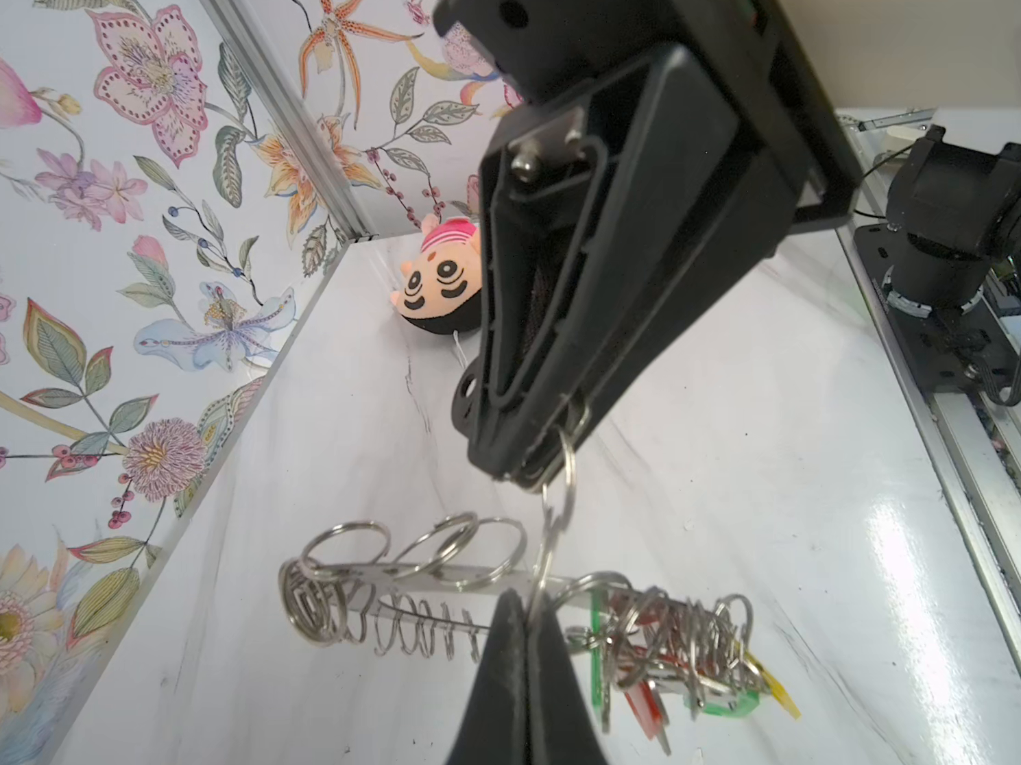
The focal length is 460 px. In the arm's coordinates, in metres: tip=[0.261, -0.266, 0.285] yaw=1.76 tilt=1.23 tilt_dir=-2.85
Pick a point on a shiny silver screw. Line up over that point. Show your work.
Shiny silver screw: pixel (521, 164)
Going straight down, the gripper lands at: (649, 750)
Offset right in the image ≈ 0.016 m (measured in the arm's xy plane; from this camera angle, the point appears left of the landing spot)
Offset up in the image ≈ 0.083 m
Image right, in the arm's axes = (cos(yaw), sin(yaw)) = (cos(1.76), sin(1.76)) = (-0.188, 0.982)
Image up, in the arm's axes = (-sin(yaw), cos(yaw)) = (-0.982, -0.188)
Move = offset right × image right + offset up × image up = 0.016 × (-0.188, 0.982) + 0.083 × (-0.982, -0.188) = (-0.085, 0.000) m
New position = tip + move = (0.261, -0.266) + (-0.085, 0.000) = (0.176, -0.266) m
Distance to move = √((-0.085)² + 0.000²) = 0.085 m
Lined up to begin with (within 0.02 m)? 0.085 ≥ 0.02, so no
